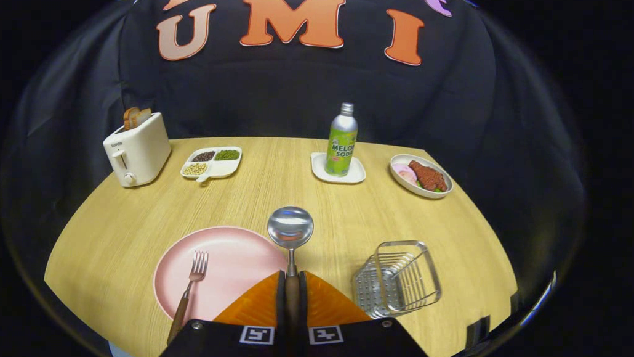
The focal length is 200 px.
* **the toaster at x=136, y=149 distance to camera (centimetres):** 33
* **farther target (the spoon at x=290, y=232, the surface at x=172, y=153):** surface at x=172, y=153
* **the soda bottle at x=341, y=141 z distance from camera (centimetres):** 44
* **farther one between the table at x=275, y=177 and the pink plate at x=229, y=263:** table
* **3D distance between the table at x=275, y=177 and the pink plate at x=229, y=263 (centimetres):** 27
